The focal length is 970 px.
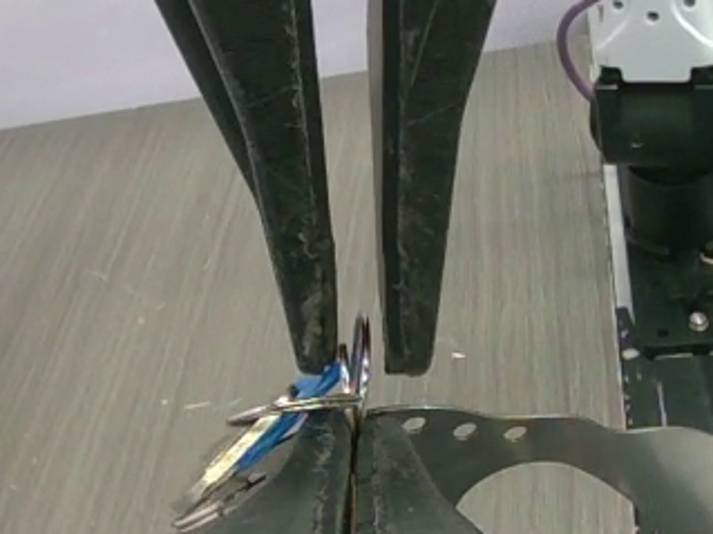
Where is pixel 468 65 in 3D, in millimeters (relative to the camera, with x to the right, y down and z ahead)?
(14, -25, 121)

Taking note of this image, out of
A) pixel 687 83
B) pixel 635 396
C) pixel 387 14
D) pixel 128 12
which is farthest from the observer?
pixel 128 12

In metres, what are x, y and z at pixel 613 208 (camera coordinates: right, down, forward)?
(0.174, -0.039, 0.654)

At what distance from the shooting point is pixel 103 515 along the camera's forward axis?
1.882ft

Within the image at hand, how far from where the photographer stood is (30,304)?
0.74 m

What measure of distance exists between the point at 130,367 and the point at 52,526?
12.6cm

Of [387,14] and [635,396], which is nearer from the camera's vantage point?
[387,14]

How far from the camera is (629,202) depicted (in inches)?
23.67

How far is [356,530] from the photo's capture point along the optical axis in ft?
0.32

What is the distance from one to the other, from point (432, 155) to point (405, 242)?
13mm

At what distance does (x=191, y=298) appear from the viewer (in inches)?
27.66

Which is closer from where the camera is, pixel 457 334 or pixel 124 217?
pixel 457 334

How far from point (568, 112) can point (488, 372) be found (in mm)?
267

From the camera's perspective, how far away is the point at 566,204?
67.6cm

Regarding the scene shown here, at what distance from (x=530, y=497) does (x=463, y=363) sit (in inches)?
4.22

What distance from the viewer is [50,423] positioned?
0.64 metres

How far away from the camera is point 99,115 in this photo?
942 mm

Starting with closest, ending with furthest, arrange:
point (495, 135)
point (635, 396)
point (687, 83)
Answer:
point (687, 83)
point (635, 396)
point (495, 135)

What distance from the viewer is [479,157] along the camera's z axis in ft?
2.43

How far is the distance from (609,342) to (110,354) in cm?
34.1

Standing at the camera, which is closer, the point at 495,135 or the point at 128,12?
the point at 495,135

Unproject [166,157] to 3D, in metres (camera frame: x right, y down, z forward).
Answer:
(-0.166, -0.095, 0.853)

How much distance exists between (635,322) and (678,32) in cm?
17.4
